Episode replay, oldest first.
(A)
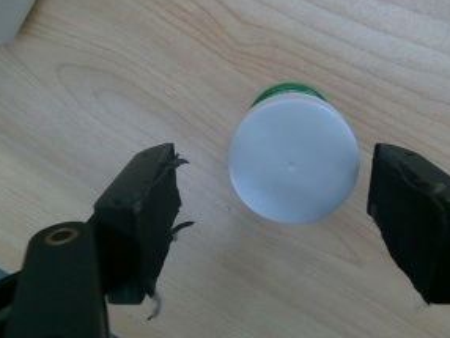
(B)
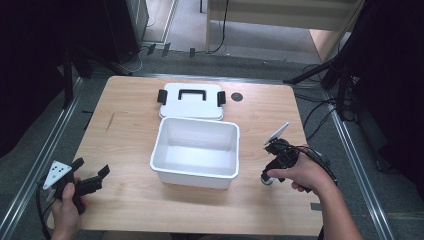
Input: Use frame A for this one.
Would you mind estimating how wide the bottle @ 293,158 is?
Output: 40 millimeters
